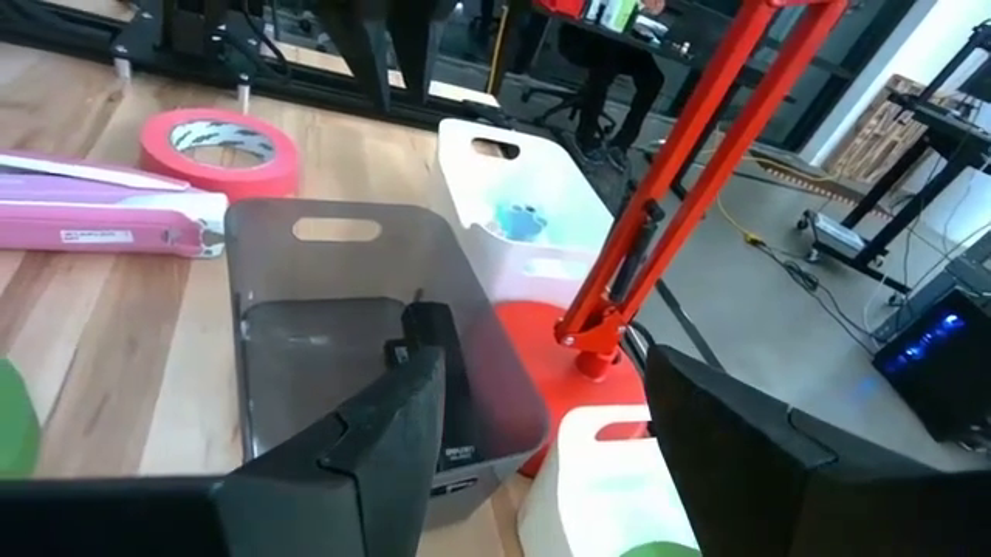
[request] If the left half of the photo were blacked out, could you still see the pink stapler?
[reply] no
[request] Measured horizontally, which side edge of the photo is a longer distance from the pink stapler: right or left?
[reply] right
